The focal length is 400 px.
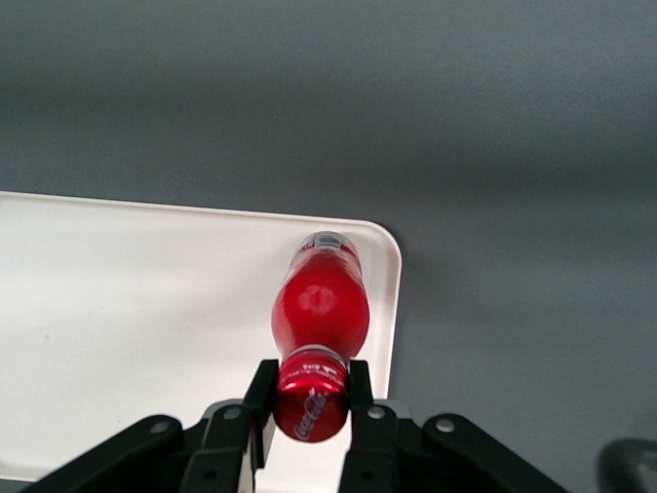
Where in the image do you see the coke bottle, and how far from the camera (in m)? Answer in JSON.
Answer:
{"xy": [320, 309], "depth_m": 0.182}

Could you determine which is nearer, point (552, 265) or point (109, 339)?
point (552, 265)

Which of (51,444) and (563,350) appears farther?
(51,444)

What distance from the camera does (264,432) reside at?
0.406 feet

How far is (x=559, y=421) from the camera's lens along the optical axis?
13.70 inches

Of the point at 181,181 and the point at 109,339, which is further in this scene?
the point at 109,339

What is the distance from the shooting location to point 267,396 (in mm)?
129

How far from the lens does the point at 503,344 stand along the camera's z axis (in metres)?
0.339

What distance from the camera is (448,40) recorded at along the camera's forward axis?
303mm

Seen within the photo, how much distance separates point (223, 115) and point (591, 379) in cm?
38.4

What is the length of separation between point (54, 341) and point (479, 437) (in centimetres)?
38.6

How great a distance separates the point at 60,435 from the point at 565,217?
490 millimetres

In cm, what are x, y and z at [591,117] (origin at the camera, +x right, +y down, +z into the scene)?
(20.3, -10.2, 30.8)

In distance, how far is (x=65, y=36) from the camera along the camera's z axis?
0.311 m

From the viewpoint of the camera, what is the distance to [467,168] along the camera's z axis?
31.7 centimetres

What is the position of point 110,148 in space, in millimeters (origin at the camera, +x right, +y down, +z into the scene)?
(-184, -81, 324)

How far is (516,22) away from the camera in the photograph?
0.299 m

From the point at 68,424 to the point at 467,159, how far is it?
1.402 ft

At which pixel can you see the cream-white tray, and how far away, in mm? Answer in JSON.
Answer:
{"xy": [134, 309], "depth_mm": 344}
